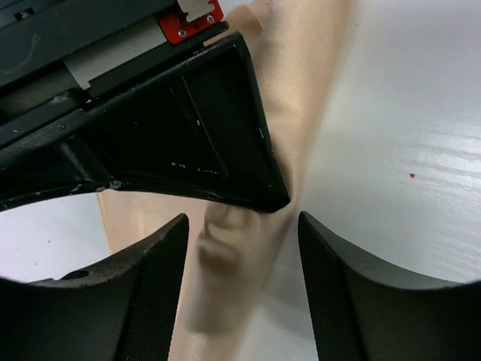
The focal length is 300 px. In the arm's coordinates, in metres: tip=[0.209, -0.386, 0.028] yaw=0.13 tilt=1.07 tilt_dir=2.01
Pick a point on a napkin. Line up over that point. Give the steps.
Napkin: at (308, 90)
Where the gripper would land: (241, 218)
Gap right in the picture ≈ 0.036 m
Gap up in the picture ≈ 0.062 m
Picture right, in the arm's axes = (cos(yaw), sin(yaw)) = (cos(0.13), sin(0.13)) = (0.992, 0.130)
Picture up, in the arm's axes = (-sin(yaw), cos(yaw)) = (-0.130, 0.992)
Move = gap right * picture right + gap up * picture up = 0.036 * (0.992, 0.130) + 0.062 * (-0.130, 0.992) = (0.028, 0.066) m
Target = tip + move = (0.209, -0.386) + (0.028, 0.066) = (0.237, -0.320) m
Distance to move = sqrt(0.028^2 + 0.066^2) = 0.072 m
Already lined up (within 0.02 m)? 0.072 >= 0.02, so no
